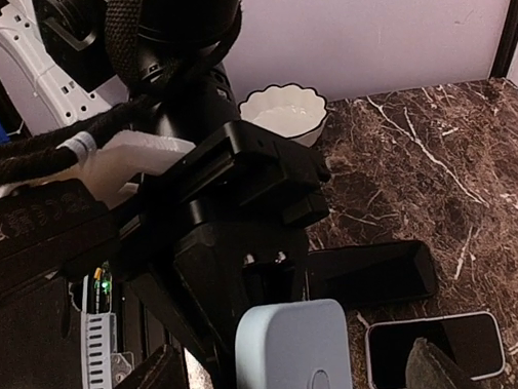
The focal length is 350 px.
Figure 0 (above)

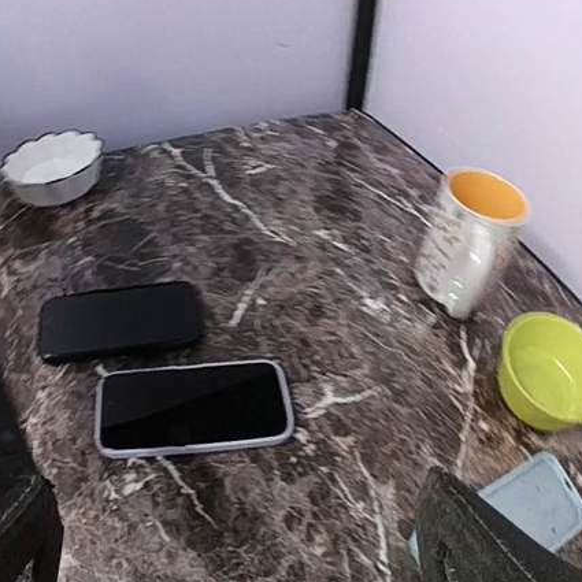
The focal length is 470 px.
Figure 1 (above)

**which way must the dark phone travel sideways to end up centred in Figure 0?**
Left.

